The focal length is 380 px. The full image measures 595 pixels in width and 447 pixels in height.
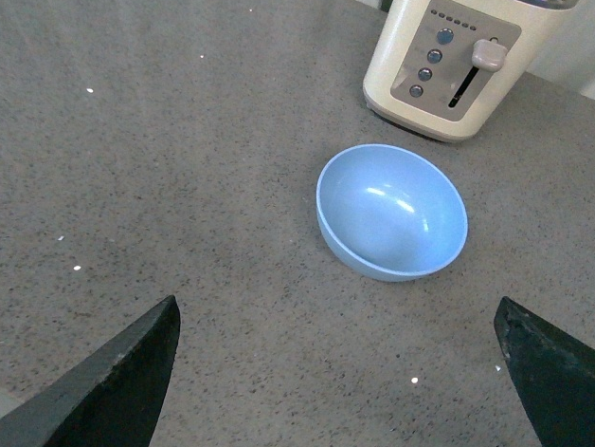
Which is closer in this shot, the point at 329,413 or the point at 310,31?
the point at 329,413

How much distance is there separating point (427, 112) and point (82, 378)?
1.377ft

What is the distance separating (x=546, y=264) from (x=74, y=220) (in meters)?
0.45

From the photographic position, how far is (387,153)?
35.7 centimetres

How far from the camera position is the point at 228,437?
25.0cm

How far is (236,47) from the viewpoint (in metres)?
0.50

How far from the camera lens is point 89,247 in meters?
0.31

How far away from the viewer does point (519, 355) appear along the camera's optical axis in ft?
0.29

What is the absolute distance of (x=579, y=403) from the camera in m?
0.07

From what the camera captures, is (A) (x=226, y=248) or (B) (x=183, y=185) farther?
(B) (x=183, y=185)

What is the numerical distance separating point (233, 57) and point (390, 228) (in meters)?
0.30

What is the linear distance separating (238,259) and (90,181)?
0.510 feet

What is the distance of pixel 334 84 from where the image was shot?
19.32 inches

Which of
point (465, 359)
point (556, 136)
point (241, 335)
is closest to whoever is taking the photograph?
point (241, 335)

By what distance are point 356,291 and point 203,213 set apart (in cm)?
15.5

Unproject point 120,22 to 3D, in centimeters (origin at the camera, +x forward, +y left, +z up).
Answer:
(48.8, 22.8, 25.9)

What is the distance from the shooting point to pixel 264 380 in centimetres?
27.5

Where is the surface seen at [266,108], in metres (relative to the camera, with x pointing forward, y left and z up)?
(0.443, 0.036, 0.133)

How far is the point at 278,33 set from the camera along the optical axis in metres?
0.54

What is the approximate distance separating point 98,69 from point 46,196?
0.602ft

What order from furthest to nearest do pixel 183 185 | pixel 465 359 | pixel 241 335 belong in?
pixel 183 185, pixel 465 359, pixel 241 335

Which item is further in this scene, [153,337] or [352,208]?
[352,208]

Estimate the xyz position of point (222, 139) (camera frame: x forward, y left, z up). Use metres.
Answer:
(0.403, 0.080, 0.089)
